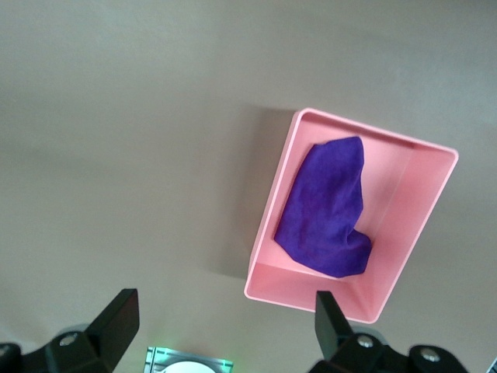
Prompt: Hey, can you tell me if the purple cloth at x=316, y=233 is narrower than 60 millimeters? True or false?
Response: False.

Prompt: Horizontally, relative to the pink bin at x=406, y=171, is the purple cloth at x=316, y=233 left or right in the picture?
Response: Left.

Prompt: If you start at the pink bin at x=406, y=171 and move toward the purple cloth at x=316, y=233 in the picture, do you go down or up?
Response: Down.

